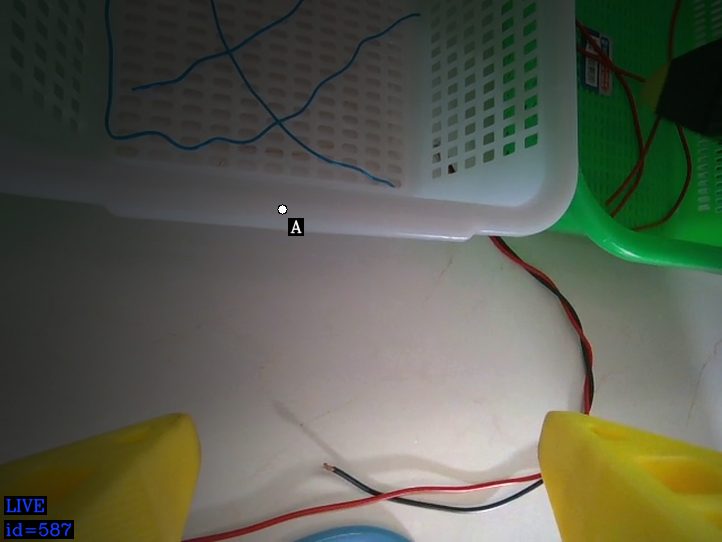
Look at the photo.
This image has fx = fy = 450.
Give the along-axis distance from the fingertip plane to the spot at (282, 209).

3.4 inches

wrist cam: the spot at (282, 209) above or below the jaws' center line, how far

up: 0.8 inches

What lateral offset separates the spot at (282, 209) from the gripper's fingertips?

left: 1.2 inches

